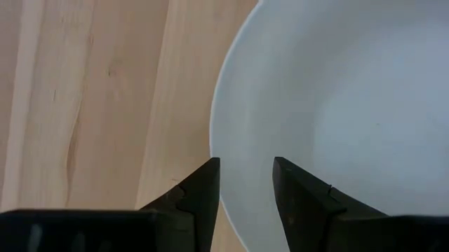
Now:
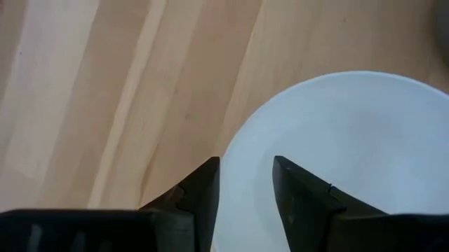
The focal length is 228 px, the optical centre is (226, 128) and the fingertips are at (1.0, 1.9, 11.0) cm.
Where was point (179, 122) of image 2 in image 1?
[103, 81]
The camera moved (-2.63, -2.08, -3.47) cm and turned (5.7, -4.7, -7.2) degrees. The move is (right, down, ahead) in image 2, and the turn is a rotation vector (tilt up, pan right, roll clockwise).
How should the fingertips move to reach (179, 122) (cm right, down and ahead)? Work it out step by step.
In image 1: (103, 81)
Lens distortion: small
Without the rotation = (103, 81) rotated by (-5.7, 4.7, 7.2) degrees = (133, 93)
Parallax in x = 133 - 179 = -46 px
Pixels from centre = 133 - 226 = -93 px
Depth = (focal length * move right - pixels from centre * move ahead) / parallax = (228 * (-2.63) - (-93) * (-3.47)) / (-46) = (-599.64 - 322.71) / (-46) = -922.35 / (-46) = 20.1 cm
Right of the camera = (x - centre x) * depth / focal length = (179 - 226) * 20.1 / 228 = -4.1 cm
Down from the camera = (y - centre y) * depth / focal length = (122 - 128) * 20.1 / 228 = -0.5 cm
From the fingertips = (right, down, depth) - fingertips = (-4.1, -0.5, 20.1) - (1.0, 1.9, 11.0) = (-5.1, -2.4, 9.1) cm
Between the fingers? no
